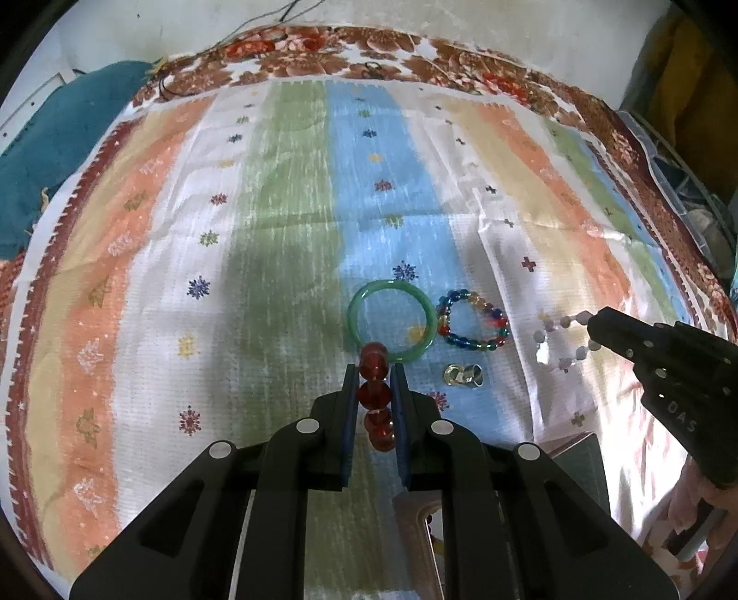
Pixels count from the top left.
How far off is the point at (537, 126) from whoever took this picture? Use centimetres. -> 48.5 centimetres
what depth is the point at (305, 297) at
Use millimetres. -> 233 millimetres
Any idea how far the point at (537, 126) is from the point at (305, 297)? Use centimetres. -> 65.3 centimetres
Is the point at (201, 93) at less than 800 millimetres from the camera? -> yes
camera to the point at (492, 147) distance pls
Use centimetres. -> 38.8 centimetres
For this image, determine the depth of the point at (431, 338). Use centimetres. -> 23.2 centimetres
